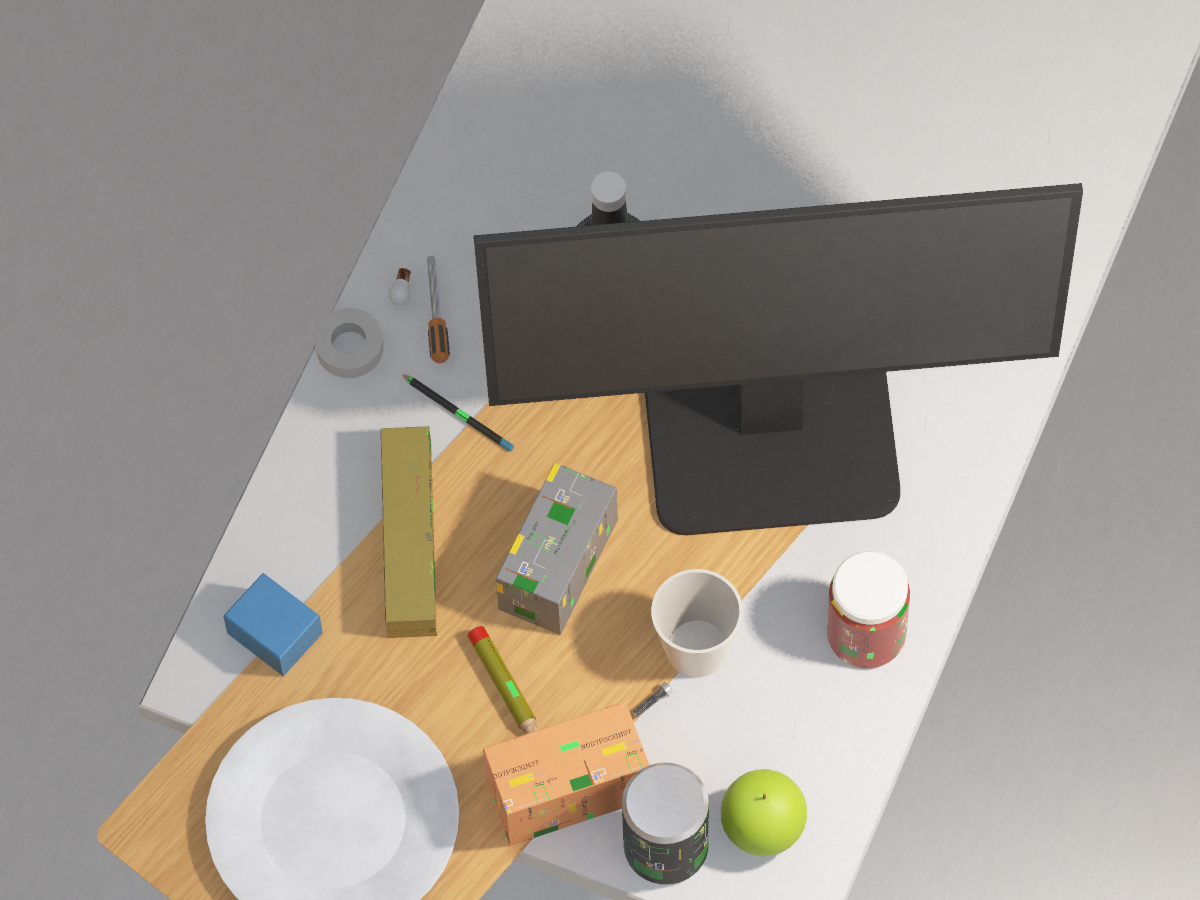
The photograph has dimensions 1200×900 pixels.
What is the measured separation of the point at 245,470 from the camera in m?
5.21

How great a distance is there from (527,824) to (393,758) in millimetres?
143

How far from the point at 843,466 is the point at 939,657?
0.20m

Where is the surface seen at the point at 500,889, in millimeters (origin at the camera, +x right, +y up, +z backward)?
(-101, -445, -5006)

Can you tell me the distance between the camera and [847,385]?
14.703ft

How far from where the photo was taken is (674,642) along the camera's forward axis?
4.38 m

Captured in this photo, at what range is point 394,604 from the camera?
4.37 meters

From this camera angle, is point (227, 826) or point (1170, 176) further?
point (1170, 176)

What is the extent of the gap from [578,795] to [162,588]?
3.308ft

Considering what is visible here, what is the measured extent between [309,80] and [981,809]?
1.11 meters

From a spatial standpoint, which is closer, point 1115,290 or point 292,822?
point 292,822

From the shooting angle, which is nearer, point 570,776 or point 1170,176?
point 570,776

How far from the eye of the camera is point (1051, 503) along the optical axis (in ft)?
16.98

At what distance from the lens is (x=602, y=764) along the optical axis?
13.970ft

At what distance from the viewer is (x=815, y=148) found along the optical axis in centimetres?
459.8

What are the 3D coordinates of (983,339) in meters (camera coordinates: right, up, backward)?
(0.334, 0.096, -4.305)

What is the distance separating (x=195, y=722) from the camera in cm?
436.6
